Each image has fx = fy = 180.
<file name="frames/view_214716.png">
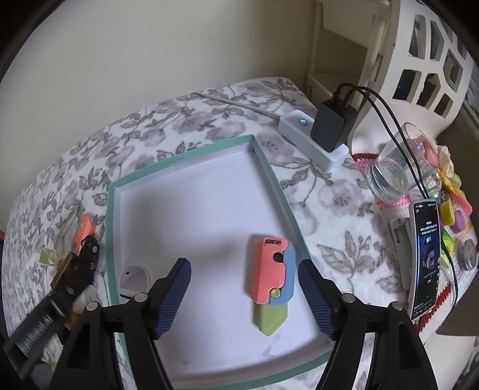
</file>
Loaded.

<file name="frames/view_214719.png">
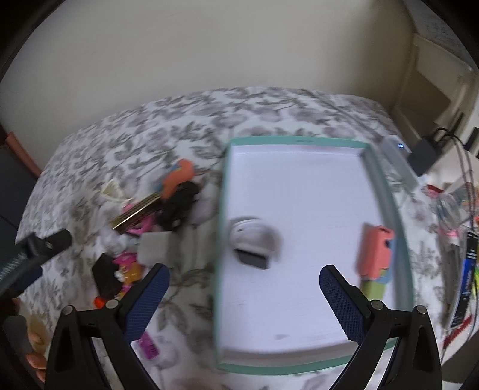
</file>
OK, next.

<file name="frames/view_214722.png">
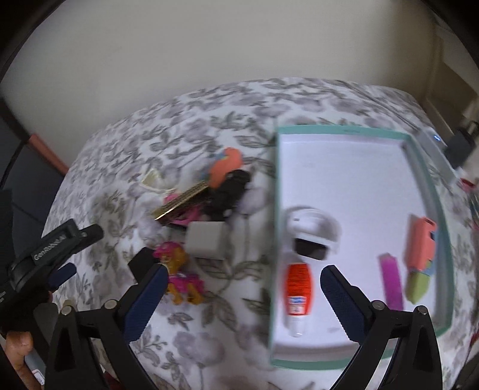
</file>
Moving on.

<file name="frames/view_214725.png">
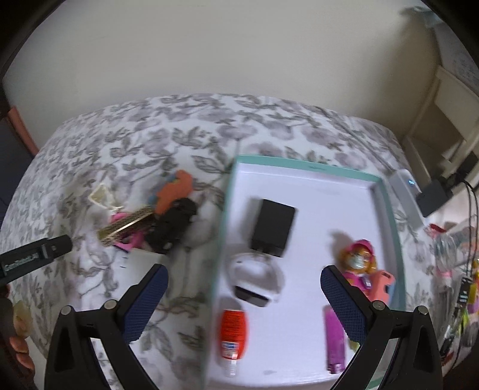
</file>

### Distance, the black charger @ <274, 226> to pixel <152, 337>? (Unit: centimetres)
Roughly 19.0 centimetres

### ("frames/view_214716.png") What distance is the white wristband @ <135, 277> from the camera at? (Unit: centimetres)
Roughly 19.8 centimetres

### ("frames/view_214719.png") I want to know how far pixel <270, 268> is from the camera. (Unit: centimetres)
Roughly 19.9 centimetres

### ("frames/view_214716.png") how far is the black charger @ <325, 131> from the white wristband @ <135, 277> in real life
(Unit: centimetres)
Roughly 31.2 centimetres

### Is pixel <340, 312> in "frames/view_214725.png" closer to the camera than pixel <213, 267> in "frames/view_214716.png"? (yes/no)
Yes

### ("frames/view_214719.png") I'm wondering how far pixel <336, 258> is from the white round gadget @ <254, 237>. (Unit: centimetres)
Roughly 10.2 centimetres

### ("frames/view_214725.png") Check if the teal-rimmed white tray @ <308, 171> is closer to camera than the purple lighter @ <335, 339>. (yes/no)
No

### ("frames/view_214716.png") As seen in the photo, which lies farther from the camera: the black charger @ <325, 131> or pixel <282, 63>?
Pixel <282, 63>

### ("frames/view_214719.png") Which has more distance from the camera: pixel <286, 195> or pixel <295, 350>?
Pixel <286, 195>

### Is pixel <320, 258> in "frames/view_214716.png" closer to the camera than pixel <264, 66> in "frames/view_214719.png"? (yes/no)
Yes

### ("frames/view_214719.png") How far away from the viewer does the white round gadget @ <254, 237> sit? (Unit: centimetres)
Roughly 21.3 centimetres

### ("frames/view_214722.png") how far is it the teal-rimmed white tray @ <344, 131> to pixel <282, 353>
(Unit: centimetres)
Roughly 30.1 centimetres

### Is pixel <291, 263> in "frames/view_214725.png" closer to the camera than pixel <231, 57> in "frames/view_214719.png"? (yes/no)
Yes

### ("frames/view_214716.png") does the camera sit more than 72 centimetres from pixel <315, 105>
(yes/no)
No

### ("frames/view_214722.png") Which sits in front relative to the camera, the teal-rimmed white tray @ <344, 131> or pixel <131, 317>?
Pixel <131, 317>

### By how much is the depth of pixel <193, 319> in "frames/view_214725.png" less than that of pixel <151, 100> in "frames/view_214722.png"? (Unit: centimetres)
31.7 centimetres

